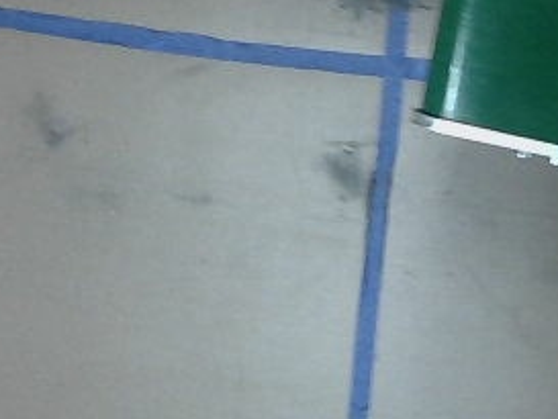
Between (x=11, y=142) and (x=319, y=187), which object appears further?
(x=11, y=142)

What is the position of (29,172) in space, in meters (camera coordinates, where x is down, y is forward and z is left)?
(-0.020, 0.507, 0.125)

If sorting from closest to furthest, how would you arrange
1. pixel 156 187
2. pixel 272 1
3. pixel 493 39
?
pixel 493 39, pixel 272 1, pixel 156 187

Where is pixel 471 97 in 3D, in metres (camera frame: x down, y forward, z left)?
(-0.045, 0.374, -0.077)

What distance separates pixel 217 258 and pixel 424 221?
0.11 m

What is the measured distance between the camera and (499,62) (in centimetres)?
36.9

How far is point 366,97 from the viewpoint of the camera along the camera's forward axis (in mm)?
457

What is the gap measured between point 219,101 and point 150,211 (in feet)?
0.22

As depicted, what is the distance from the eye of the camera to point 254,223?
1.592 ft

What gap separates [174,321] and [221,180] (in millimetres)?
79

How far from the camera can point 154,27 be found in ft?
1.56

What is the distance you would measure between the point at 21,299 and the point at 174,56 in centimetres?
15.3

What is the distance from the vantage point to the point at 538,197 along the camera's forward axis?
448mm

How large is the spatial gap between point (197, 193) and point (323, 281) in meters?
0.08

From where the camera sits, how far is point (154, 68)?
1.573ft

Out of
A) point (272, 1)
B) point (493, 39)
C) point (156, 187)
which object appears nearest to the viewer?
point (493, 39)

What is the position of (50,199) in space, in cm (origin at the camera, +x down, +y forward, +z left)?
(-0.6, 50.8, 11.5)

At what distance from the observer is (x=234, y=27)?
0.47 meters

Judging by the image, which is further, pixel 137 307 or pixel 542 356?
pixel 137 307

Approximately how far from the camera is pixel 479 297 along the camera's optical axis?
46.7 cm

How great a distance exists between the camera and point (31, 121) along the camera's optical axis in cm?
50.1

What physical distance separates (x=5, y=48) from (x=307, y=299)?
0.645ft

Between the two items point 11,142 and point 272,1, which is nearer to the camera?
point 272,1
